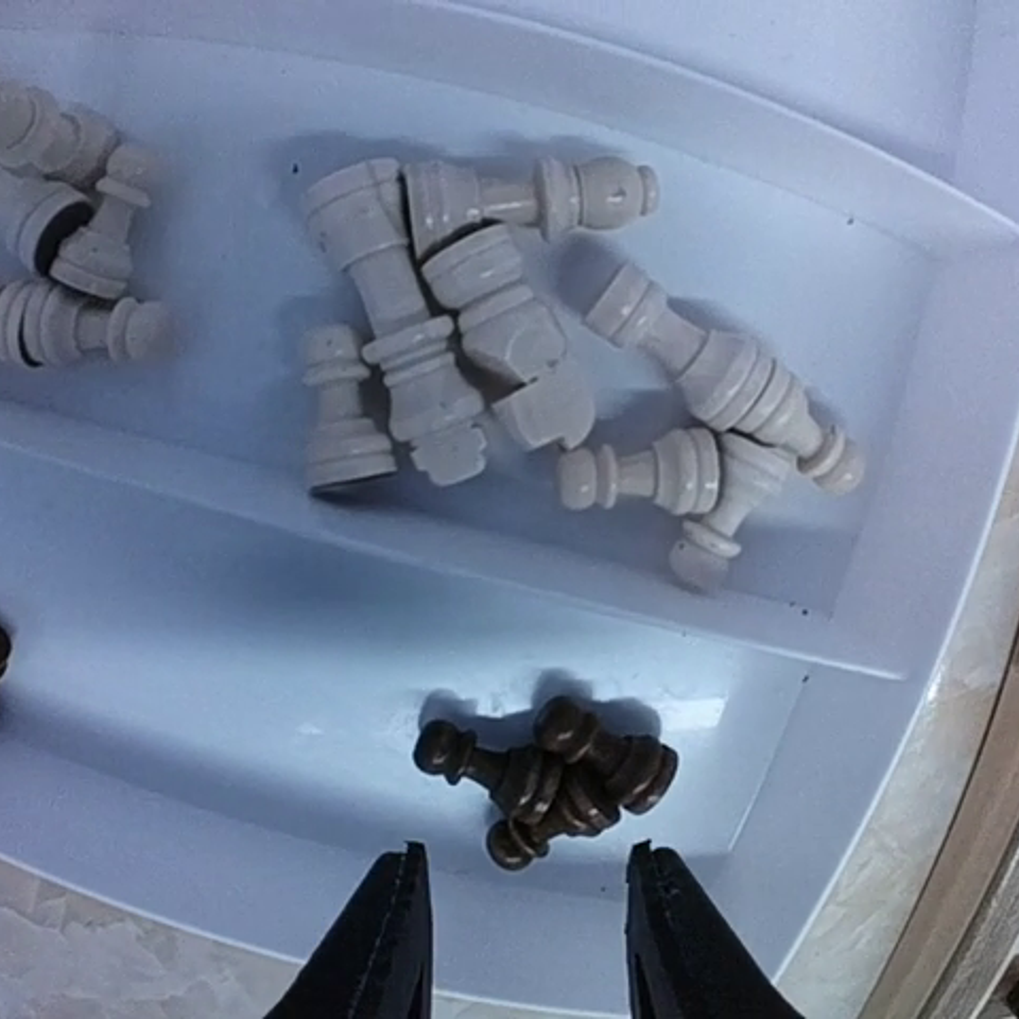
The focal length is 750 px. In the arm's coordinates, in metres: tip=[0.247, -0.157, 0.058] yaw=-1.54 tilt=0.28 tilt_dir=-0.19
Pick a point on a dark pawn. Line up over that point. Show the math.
Dark pawn: pixel (635, 769)
Spot straight below the gripper: (507, 716)
Error right in the picture ≈ 0.024 m
Error up in the picture ≈ -0.007 m
Picture right, in the arm's axes = (cos(yaw), sin(yaw)) = (cos(-1.54), sin(-1.54)) = (0.031, -1.000)
Picture up, in the arm's axes = (-sin(yaw), cos(yaw)) = (1.000, 0.031)
Move = error right · picture right + error up · picture up = 0.024 · (0.031, -1.000) + (-0.007) · (1.000, 0.031) = (-0.006, -0.024) m
Target = tip + move = (0.247, -0.157) + (-0.006, -0.024) = (0.241, -0.181) m
Distance to move = √((-0.006)² + (-0.024)²) = 0.025 m
Lined up already (within 0.02 m)? 0.025 ≥ 0.02, so no
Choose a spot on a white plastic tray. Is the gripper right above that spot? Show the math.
White plastic tray: pixel (240, 642)
Spot straight below the gripper: (507, 716)
Error right in the picture ≈ -0.053 m
Error up in the picture ≈ 0.017 m
Picture right, in the arm's axes = (cos(yaw), sin(yaw)) = (cos(-1.54), sin(-1.54)) = (0.031, -1.000)
Picture up, in the arm's axes = (-sin(yaw), cos(yaw)) = (1.000, 0.031)
Move = error right · picture right + error up · picture up = -0.053 · (0.031, -1.000) + 0.017 · (1.000, 0.031) = (0.015, 0.054) m
Target = tip + move = (0.247, -0.157) + (0.015, 0.054) = (0.262, -0.103) m
Distance to move = √(0.015² + 0.054²) = 0.056 m
Lined up (within 0.02 m)? 0.056 ≥ 0.02, so no
